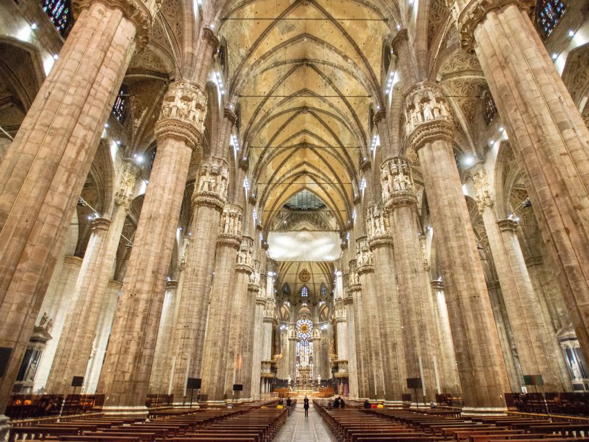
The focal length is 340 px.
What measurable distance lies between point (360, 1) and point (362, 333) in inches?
849

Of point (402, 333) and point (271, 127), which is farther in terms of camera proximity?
point (271, 127)

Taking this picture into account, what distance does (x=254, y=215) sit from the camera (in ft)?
97.8

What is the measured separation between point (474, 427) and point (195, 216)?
13504mm

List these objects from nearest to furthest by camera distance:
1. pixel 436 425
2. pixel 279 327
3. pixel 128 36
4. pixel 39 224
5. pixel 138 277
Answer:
pixel 39 224 < pixel 436 425 < pixel 128 36 < pixel 138 277 < pixel 279 327

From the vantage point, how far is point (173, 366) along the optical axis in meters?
13.0

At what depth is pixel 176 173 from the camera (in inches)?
457

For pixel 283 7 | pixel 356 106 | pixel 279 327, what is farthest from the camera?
pixel 279 327

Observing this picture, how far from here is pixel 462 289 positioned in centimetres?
973

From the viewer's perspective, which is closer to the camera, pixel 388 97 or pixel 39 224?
pixel 39 224

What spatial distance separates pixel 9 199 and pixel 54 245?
3.09 feet

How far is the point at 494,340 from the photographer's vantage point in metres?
9.06

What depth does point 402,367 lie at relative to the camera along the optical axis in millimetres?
17099

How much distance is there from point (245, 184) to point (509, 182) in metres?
17.4

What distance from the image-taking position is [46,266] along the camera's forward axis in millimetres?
5511

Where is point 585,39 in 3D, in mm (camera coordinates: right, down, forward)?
(10784, -6716, 12319)

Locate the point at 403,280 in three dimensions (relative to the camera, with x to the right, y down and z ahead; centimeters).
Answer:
(494, 267, 1518)

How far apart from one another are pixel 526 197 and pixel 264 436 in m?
19.2

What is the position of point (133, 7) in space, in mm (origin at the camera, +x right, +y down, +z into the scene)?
(-3709, -4935, 7910)

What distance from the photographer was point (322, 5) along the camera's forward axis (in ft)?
69.6

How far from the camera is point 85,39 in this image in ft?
23.3

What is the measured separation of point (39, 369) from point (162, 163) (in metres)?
15.7

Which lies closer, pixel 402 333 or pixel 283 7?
pixel 402 333
